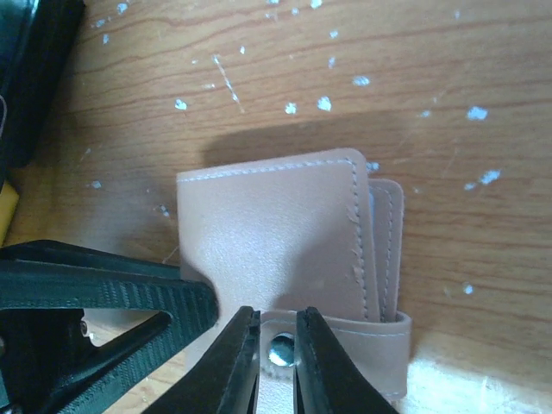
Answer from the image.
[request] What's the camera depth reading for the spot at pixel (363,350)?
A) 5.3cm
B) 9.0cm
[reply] B)
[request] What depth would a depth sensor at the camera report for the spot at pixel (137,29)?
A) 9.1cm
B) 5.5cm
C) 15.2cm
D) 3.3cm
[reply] C)
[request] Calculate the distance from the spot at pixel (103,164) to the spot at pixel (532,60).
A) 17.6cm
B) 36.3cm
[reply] A)
